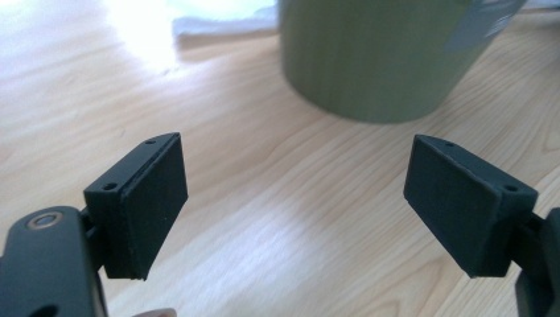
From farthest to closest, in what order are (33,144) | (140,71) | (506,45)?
(506,45) → (140,71) → (33,144)

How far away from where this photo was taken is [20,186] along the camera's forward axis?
0.641 feet

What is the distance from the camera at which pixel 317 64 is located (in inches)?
8.35

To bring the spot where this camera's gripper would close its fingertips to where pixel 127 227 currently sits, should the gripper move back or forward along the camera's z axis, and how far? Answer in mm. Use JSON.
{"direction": "back", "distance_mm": 39}

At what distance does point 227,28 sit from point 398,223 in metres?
0.27

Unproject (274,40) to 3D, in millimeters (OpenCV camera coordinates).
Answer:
(-6, -126, 306)

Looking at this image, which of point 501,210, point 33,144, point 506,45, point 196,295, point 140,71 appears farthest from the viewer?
point 506,45

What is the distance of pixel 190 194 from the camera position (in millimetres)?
194

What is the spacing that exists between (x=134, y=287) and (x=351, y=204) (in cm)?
14.1

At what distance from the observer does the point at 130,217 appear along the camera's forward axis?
6.9 cm

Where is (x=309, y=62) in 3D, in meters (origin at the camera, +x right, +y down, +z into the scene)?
(0.023, -0.073, 0.217)

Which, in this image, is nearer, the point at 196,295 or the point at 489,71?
the point at 196,295

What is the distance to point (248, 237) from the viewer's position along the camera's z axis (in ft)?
0.58

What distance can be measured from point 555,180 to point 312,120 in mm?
182

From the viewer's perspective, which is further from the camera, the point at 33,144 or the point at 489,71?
the point at 489,71

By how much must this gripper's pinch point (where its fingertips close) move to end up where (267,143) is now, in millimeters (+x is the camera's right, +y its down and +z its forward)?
(-14, -7, 115)

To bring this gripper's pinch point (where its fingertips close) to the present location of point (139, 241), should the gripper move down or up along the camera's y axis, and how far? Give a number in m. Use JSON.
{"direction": "down", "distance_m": 0.026}

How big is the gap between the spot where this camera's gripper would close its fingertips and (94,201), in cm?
6.5

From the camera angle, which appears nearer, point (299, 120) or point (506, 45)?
point (299, 120)

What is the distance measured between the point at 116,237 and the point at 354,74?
0.588ft

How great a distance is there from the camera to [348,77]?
0.676 feet

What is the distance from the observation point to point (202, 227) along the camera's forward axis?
0.18 metres

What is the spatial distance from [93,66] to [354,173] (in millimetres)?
263

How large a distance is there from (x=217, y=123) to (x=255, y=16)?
6.81 inches

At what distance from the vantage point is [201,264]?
167 mm

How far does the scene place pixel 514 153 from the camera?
221 millimetres

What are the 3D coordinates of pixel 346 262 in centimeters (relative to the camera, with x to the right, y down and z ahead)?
(4.0, 6.2, 17.0)
